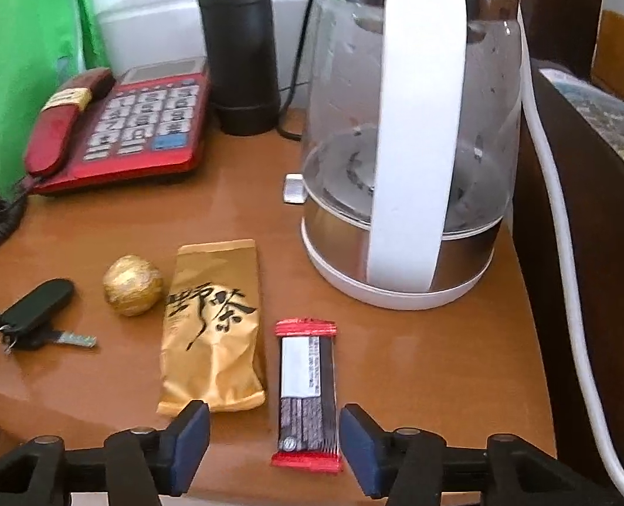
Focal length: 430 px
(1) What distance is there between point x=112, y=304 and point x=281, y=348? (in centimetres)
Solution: 11.1
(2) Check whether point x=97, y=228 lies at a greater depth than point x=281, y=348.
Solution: Yep.
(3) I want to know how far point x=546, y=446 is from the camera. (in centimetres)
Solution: 19.6
